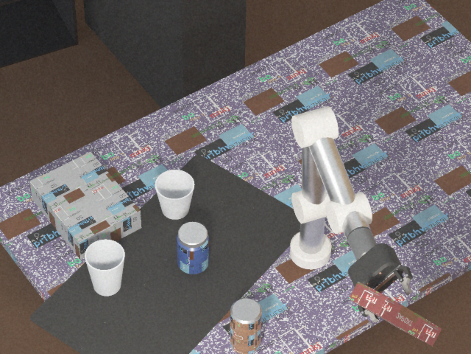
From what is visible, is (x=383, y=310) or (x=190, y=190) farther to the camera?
(x=190, y=190)

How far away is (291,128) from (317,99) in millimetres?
118

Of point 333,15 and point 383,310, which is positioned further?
point 333,15

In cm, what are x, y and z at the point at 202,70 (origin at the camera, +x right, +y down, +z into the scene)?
(-9.9, -31.3, 487.2)

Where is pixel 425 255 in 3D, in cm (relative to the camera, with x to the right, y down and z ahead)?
(42.6, 17.6, 371.2)

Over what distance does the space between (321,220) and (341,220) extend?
18.2cm

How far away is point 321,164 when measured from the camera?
341.0 cm

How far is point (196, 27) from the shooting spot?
4724mm

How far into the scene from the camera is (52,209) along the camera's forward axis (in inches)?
145.80

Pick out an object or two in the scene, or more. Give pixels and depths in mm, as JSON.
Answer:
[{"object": "cup", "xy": [105, 265], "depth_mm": 3645}]

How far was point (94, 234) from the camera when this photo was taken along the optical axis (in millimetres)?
3659

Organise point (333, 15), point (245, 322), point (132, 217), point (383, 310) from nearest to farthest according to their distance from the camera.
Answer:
point (383, 310)
point (245, 322)
point (132, 217)
point (333, 15)

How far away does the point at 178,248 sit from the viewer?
11.888 feet

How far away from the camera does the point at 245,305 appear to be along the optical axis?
346.6 cm

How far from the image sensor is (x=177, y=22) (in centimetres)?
469.7

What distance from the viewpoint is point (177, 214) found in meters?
3.751

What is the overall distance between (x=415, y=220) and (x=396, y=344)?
33.25 inches

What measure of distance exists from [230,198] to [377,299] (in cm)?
72.8
